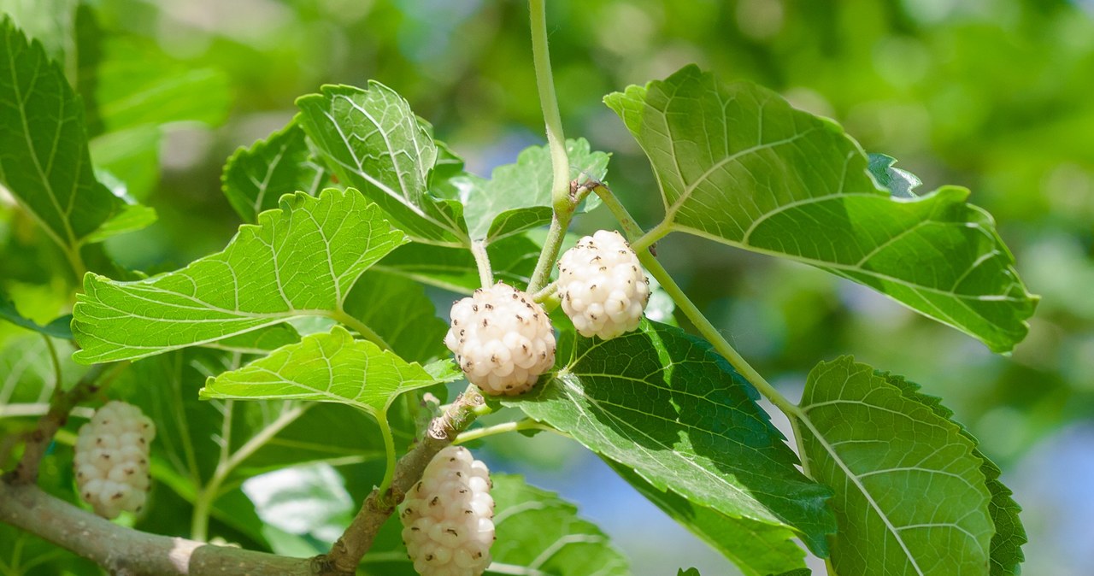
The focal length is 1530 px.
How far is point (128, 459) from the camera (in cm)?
28.7
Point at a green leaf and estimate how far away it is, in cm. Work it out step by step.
Position in the image: (819, 201)
Endpoints: (608, 96), (1032, 313)
Span in pixels = sqrt((1032 - 608)^2 + (313 - 96)^2) = 476 px
Real span: about 7.0 cm
Depth = focal length * real span / span in pixels = 1530 * 7.0 / 476 = 22.5 cm
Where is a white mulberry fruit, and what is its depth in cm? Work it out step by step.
Position in the image: (501, 339)
Endpoints: (469, 297), (534, 384)
Span in pixels = sqrt((534 - 469)^2 + (384 - 297)^2) = 109 px
Real span: about 1.6 cm
Depth = focal length * real span / span in pixels = 1530 * 1.6 / 109 = 22.5 cm
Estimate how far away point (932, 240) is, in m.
0.221
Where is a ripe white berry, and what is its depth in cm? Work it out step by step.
Position in the image: (114, 459)
Endpoints: (108, 517), (120, 402)
Span in pixels = sqrt((120 - 108)^2 + (517 - 402)^2) = 116 px
Real span: about 2.2 cm
Depth = focal length * real span / span in pixels = 1530 * 2.2 / 116 = 29.0 cm
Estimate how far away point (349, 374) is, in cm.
22.6
